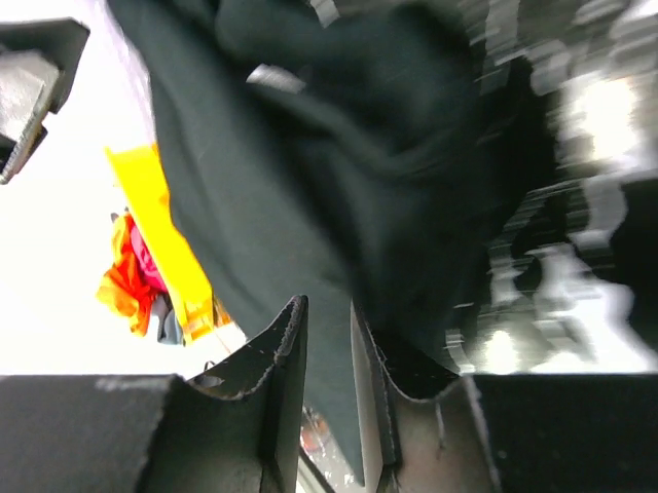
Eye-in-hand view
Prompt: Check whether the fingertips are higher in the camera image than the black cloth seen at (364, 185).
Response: no

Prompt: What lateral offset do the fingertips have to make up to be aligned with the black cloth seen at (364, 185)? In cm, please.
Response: right 1.1 cm

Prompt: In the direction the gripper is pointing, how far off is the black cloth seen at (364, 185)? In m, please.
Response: approx. 0.012 m

